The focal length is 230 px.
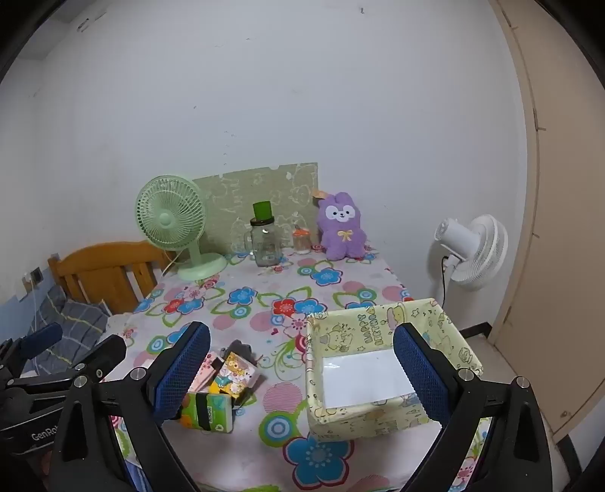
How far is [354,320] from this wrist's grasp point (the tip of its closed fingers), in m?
0.203

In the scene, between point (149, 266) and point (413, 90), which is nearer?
point (413, 90)

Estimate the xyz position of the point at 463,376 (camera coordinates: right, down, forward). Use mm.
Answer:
(56, 40, 58)

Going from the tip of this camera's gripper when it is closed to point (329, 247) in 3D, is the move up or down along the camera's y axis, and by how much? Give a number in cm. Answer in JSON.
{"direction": "up", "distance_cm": 7.1}

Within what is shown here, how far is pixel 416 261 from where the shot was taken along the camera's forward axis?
863 mm

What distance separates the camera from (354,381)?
29.7cm

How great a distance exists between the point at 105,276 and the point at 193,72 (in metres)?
0.923

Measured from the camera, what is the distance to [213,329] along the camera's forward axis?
44.4 centimetres

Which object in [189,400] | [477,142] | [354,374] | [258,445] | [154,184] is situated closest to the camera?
[258,445]

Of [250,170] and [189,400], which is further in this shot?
[250,170]

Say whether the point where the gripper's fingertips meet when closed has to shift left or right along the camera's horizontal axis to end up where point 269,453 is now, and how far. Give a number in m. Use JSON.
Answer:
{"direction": "left", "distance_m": 0.039}

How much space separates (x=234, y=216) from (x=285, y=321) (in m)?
0.459

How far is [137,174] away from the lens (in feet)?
2.197

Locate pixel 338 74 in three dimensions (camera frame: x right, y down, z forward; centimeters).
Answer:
(12.2, -60.3, 57.6)

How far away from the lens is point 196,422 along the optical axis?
228mm

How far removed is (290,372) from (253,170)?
0.612 m

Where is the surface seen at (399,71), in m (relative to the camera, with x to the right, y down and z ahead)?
(0.347, -0.657, 0.560)

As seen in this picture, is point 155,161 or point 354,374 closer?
point 354,374

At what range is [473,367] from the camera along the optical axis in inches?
7.40

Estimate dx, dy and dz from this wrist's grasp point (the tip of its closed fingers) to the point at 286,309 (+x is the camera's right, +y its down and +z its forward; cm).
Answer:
(-3.2, 7.0, 36.3)

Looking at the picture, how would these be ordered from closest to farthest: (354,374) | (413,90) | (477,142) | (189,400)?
(189,400) < (354,374) < (413,90) < (477,142)

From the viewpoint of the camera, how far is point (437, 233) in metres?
0.713

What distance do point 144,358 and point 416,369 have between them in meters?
0.482

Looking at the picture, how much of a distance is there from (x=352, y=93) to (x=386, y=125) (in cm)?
15.7

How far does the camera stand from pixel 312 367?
0.749 ft

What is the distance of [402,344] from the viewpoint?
0.097m

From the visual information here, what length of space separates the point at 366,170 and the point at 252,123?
0.407 m
